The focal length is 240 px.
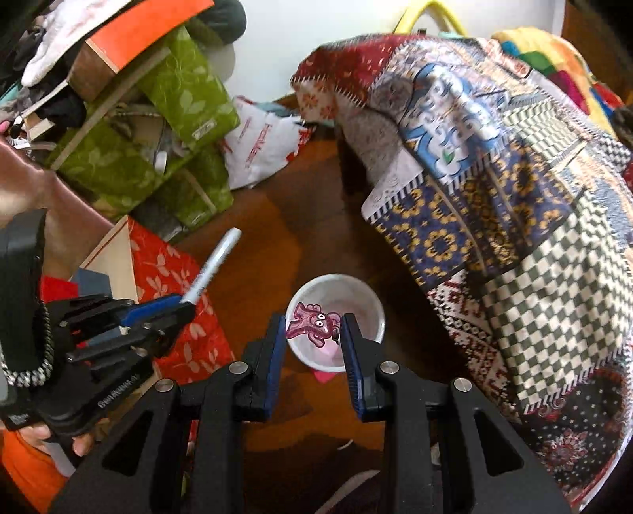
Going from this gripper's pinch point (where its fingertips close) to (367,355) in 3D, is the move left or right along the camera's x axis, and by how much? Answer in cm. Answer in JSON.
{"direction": "right", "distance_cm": 2.1}

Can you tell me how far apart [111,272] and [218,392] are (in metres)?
0.560

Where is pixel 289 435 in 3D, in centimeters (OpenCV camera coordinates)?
(-5.2, 47.0, 53.4)

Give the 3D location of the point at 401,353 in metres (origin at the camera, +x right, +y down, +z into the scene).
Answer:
(0.235, 0.233, 0.557)

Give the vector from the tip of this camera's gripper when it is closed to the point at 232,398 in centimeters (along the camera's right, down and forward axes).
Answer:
(-2.4, 0.4, -6.8)

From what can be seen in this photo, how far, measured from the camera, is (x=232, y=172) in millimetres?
779

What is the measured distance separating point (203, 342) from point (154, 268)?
0.212 m

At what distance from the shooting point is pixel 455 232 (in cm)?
26.1

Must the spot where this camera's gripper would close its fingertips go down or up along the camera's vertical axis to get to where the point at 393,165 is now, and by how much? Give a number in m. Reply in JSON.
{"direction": "up", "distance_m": 0.148}

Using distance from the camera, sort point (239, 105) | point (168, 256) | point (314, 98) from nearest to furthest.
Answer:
point (314, 98) < point (168, 256) < point (239, 105)

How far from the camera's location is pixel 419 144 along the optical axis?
0.231m

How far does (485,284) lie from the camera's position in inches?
9.25

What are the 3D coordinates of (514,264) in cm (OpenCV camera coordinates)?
(22.6, 0.4, 19.7)

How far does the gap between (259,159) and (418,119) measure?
0.639m

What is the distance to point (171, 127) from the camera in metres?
0.402

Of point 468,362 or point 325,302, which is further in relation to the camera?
point 325,302

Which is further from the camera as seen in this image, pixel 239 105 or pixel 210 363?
pixel 239 105

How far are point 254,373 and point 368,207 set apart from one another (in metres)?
0.263

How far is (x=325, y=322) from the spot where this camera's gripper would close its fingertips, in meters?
0.009

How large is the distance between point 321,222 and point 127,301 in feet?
2.030

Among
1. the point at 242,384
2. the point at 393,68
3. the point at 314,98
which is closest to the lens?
the point at 242,384

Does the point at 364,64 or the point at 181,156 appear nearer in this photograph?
the point at 364,64

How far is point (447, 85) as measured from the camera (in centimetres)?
18.6

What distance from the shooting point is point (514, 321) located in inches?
7.79

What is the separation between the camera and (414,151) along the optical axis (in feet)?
0.778

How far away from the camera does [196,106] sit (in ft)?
1.287

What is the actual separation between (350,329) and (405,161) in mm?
223
